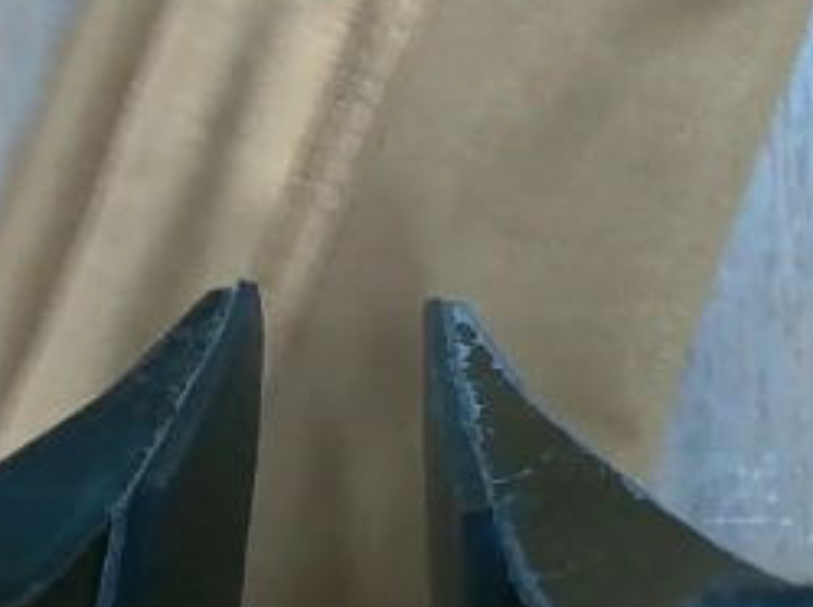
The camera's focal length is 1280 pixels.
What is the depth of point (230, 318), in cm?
13.0
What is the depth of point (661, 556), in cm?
7.8
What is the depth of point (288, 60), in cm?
17.2
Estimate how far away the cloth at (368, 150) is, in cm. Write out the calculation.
True span ≈ 9.3 cm
Edges: (66, 52), (712, 262)
Span in pixels = √((712 − 66)² + (262 − 52)²) = 679 px
Depth = focal length × true span ÷ span in pixels = 1280 × 9.3 ÷ 679 = 17.5 cm
